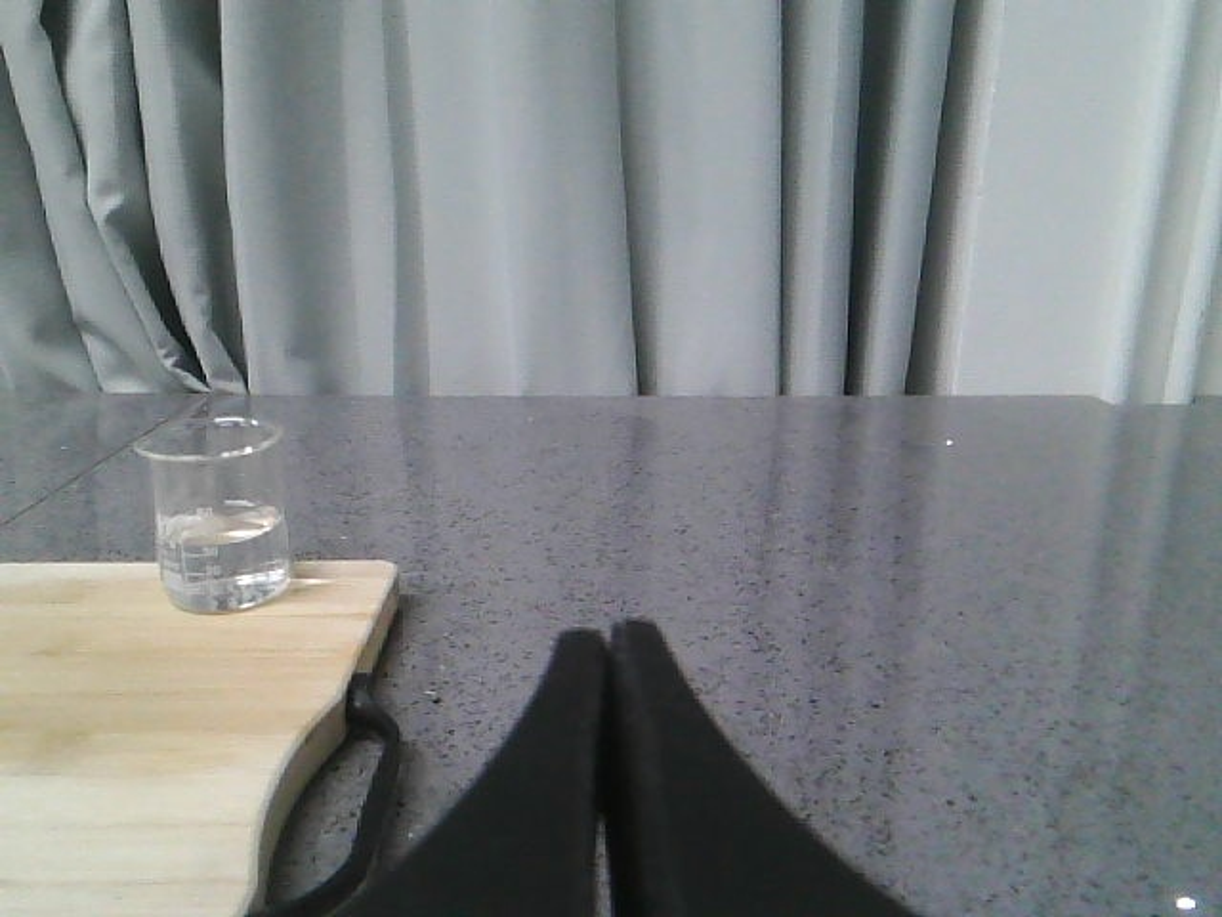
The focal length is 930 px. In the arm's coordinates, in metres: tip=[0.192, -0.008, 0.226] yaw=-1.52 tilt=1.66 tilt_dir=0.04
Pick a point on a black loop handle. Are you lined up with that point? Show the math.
Black loop handle: at (354, 803)
Spot straight below the gripper: below the picture
Error right in the picture ≈ -0.081 m
Error up in the picture ≈ 0.128 m
Picture right, in the arm's axes = (cos(yaw), sin(yaw)) = (cos(-1.52), sin(-1.52)) = (0.051, -0.999)
Picture up, in the arm's axes = (-sin(yaw), cos(yaw)) = (0.999, 0.051)
Move = error right * picture right + error up * picture up = -0.081 * (0.051, -0.999) + 0.128 * (0.999, 0.051) = (0.124, 0.087) m
Target = tip + move = (0.192, -0.008) + (0.124, 0.087) = (0.316, 0.079) m
Length of the move = sqrt(0.124^2 + 0.087^2) = 0.151 m
Lined up (within 0.02 m)? 0.151 >= 0.02, so no
